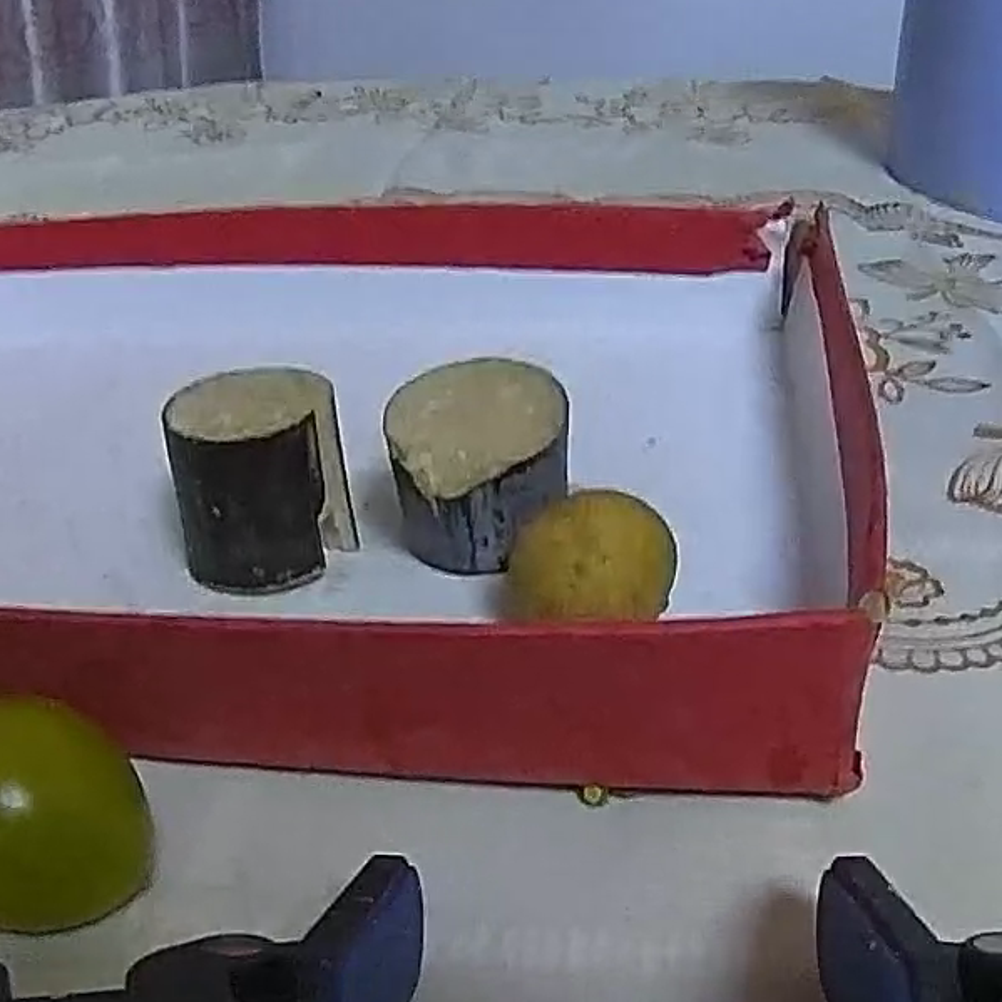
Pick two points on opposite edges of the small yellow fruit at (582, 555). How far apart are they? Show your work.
Real span ≈ 2.8 cm
Endpoints: (511, 555), (676, 555)
Apparent span = 676 - 511 = 165 px
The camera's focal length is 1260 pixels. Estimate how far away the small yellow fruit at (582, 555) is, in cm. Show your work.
Distance from the camera = focal length * real span / apparent span = 1260 * 2.8 / 165 = 21.4 cm
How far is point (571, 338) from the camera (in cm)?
33.4
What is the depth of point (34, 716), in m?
0.16
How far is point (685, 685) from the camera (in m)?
0.18
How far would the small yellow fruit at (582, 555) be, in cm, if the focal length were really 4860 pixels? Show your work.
Distance from the camera = focal length * real span / apparent span = 4860 * 2.8 / 165 = 82.5 cm
